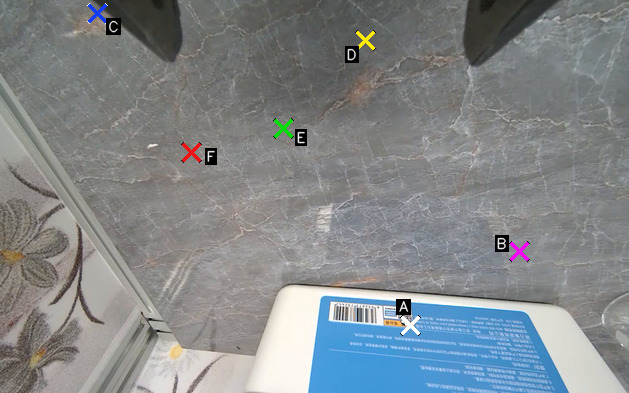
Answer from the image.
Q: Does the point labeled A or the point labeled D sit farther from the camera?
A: The point labeled A is the farther one.
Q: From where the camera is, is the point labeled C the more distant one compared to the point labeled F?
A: No
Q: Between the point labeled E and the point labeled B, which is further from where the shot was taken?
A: The point labeled B is more distant.
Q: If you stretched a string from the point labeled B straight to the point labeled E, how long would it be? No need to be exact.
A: The distance is about 8 in.
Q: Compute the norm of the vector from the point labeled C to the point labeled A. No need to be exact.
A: Estimated: 12 in.
